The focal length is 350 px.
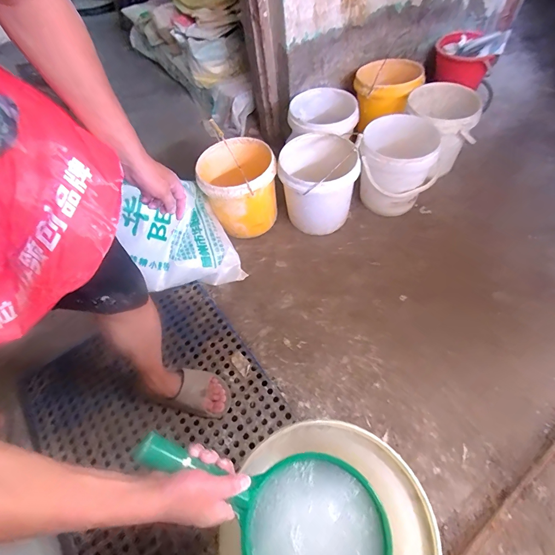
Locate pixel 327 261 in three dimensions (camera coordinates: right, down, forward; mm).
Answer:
(178, -55, 1230)

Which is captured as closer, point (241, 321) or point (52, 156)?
point (52, 156)

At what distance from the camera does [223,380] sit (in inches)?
37.69

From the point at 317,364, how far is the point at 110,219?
698 mm

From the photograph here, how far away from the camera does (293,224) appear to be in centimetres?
134.2

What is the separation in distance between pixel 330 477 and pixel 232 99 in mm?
1590

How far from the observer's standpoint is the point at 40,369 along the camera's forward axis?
1079 millimetres

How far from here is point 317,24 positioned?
1.287m

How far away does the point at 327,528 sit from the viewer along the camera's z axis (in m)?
0.446

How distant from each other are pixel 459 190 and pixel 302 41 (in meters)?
0.828

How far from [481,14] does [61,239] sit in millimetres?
2152

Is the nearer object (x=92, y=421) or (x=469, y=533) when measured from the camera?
(x=469, y=533)

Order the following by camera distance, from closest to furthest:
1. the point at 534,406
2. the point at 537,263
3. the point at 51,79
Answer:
the point at 51,79 → the point at 534,406 → the point at 537,263

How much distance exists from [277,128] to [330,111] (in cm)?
24.8

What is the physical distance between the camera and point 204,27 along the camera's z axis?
62.90 inches

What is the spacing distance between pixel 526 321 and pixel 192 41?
177.3 centimetres

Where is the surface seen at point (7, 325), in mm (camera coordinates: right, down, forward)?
(-426, 76, 546)

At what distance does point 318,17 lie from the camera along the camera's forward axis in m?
1.270

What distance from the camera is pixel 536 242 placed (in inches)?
48.50

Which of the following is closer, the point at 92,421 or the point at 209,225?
the point at 92,421

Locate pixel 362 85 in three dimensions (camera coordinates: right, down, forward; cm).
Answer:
(34.5, -78.4, 141.1)

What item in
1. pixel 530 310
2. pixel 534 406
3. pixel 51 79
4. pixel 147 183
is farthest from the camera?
pixel 530 310

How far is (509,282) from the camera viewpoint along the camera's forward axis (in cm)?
114.1
